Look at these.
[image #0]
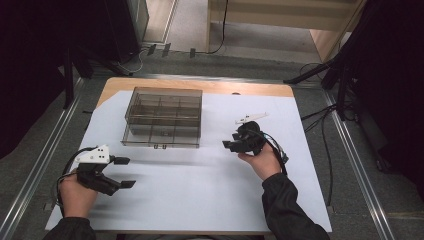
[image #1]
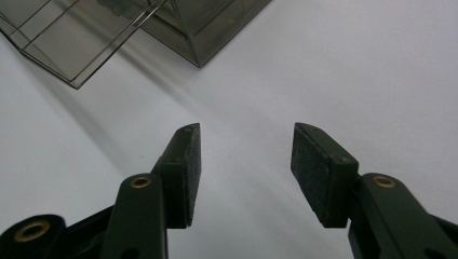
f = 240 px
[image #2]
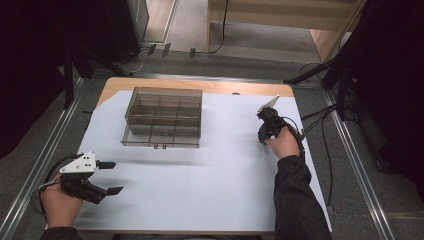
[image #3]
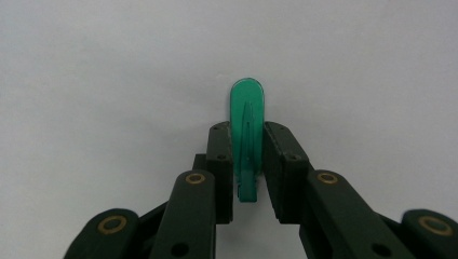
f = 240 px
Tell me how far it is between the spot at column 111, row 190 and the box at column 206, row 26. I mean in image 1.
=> Around 14 centimeters
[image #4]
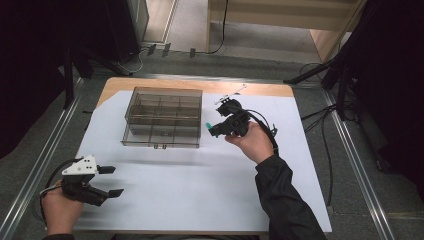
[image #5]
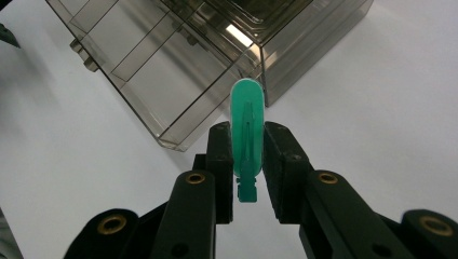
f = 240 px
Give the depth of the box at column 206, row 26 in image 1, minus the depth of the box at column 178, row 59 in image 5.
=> -9 centimeters
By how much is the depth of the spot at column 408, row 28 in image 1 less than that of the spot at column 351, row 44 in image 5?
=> 3 centimeters
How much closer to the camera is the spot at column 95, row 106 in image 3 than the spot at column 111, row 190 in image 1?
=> 6 centimeters
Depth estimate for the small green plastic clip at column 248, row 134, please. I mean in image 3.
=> Around 9 centimeters
